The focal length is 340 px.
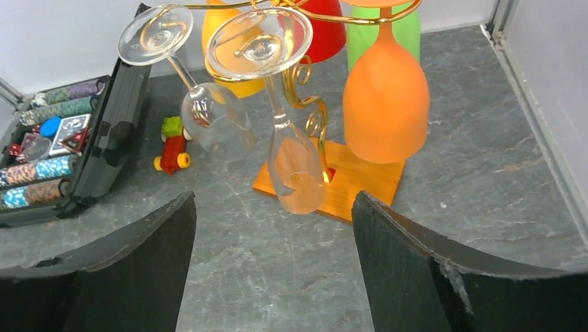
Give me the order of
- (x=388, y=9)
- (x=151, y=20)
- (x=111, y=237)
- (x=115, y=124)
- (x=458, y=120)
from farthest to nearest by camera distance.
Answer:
1. (x=458, y=120)
2. (x=115, y=124)
3. (x=151, y=20)
4. (x=388, y=9)
5. (x=111, y=237)

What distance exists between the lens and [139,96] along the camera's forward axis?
1.687ft

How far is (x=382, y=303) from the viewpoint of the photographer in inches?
4.33

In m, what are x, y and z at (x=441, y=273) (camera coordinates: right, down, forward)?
(0.030, 0.022, 0.071)

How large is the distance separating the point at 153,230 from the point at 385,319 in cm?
7.5

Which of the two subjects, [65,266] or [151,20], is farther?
[151,20]

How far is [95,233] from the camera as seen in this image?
1.935ft

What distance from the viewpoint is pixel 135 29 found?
0.950 ft

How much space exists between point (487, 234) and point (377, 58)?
0.319m

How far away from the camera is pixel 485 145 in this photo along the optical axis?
52.9 cm

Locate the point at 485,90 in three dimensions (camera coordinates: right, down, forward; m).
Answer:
(0.320, -0.128, 0.582)

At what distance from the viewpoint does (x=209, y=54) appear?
214mm

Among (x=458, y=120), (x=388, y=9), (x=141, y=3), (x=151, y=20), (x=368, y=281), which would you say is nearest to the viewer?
(x=368, y=281)

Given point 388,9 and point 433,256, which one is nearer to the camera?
point 433,256

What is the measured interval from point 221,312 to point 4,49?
32.10 inches

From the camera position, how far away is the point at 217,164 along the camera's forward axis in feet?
2.006

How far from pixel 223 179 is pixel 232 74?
1.336 ft

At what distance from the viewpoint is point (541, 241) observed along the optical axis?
44.5 centimetres

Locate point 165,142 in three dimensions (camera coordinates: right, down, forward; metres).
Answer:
(-0.246, -0.044, 0.636)

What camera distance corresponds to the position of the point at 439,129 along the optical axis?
1.834ft

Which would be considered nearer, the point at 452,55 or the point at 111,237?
the point at 111,237

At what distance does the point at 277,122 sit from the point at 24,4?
73.6 cm

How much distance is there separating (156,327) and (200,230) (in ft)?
1.530
